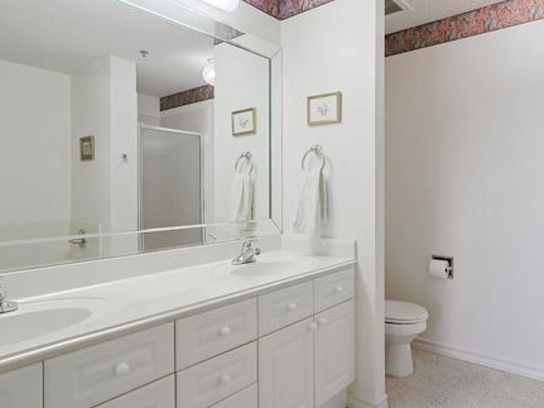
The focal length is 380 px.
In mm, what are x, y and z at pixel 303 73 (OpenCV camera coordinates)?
(193, -773, 2191)

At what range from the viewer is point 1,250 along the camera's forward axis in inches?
55.1

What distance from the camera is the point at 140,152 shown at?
1.79 metres

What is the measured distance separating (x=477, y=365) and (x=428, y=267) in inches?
27.7

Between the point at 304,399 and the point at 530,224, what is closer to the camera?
the point at 304,399

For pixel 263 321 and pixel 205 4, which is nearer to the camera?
pixel 263 321

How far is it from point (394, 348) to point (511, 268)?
36.4 inches

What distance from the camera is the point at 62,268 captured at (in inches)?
59.2

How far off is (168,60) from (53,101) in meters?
0.57

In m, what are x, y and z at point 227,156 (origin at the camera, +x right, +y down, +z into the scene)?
(-0.24, -0.27, 2.15)

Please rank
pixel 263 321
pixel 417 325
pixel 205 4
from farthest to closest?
pixel 417 325 → pixel 205 4 → pixel 263 321

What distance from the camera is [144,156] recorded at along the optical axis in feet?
5.92

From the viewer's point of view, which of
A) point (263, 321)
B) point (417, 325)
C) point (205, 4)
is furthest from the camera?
point (417, 325)

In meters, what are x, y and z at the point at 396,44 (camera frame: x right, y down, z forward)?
(0.99, -1.25, 2.82)

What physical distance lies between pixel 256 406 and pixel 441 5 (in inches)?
101

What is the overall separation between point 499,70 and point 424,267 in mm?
1461

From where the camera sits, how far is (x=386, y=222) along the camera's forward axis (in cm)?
293

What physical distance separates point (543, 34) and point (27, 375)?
2.92 metres

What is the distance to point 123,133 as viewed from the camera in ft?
5.65

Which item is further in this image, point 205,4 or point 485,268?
point 485,268

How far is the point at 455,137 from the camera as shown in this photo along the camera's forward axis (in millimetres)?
2548

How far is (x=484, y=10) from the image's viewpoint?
236cm

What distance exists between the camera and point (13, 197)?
143 centimetres
